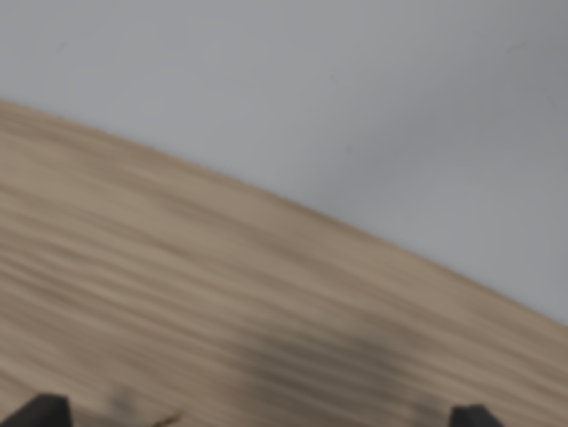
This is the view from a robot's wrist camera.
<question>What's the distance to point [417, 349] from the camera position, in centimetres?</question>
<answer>It's about 15.4 cm away.</answer>
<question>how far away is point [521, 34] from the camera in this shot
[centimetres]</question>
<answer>Its depth is about 14.8 cm.</answer>
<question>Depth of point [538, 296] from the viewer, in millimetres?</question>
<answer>152 mm or so.</answer>
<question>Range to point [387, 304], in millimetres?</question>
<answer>That's 153 mm.</answer>
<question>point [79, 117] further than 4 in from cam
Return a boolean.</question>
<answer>True</answer>
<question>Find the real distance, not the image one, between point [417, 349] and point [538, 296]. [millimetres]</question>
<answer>Roughly 49 mm in a straight line.</answer>
